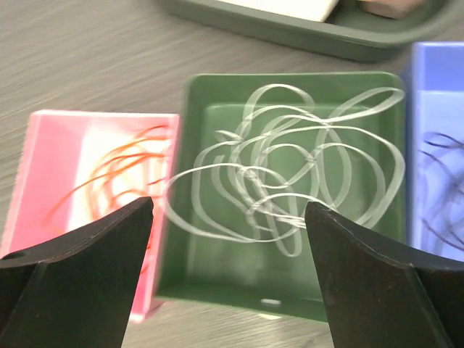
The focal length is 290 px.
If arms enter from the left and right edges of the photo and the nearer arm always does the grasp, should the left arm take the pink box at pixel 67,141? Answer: yes
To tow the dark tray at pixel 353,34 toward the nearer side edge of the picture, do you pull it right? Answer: yes
